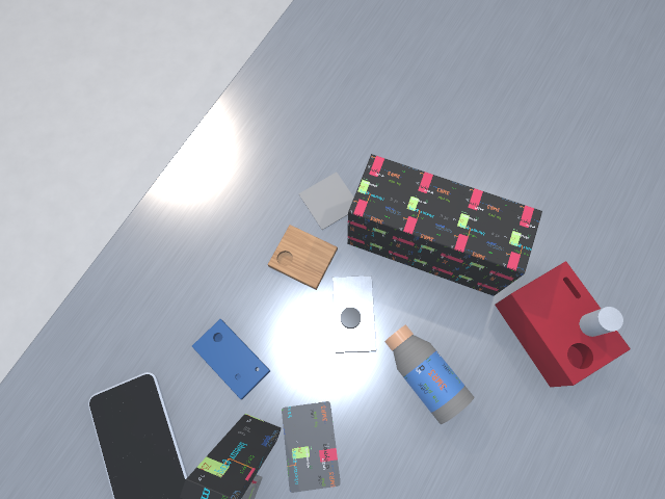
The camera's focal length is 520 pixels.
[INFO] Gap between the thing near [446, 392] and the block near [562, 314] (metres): 0.083
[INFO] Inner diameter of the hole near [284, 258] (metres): 0.019
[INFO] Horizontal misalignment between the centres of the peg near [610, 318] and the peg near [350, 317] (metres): 0.243
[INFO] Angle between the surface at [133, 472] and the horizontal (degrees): 0
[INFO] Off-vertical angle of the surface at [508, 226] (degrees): 90
